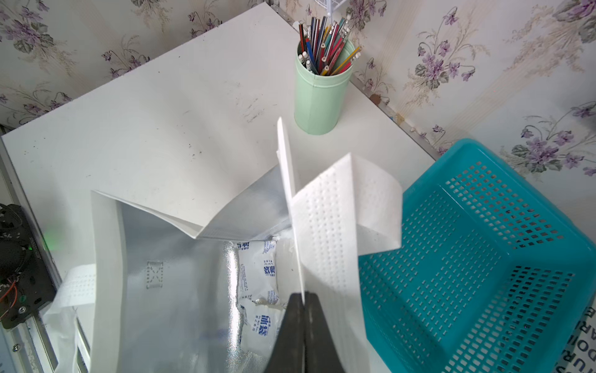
1. does the spot at pixel 289,126 exceed 1m in distance from the camera
nope
2. How far is the spot at pixel 97,52 from the spot at pixel 289,126? Answer in a sentence.
I get 0.485m.
3. Estimate how far the spot at pixel 370,63 lies from the spot at pixel 467,162 in the physical scene. Tell me briefly.
Straight line: 0.309m.
4. From the viewpoint of this shot, is the spot at pixel 403,20 under 0.2m away?
nope
5. Distance of the spot at pixel 193,109 from camera < 1.2m?
yep
6. In the actual world, the spot at pixel 543,252 is how far from the spot at pixel 193,109? Tell me briefly.
~0.736m
7. Depth to the spot at pixel 467,162, please. Answer in a sentence.
It's roughly 0.391m from the lens.
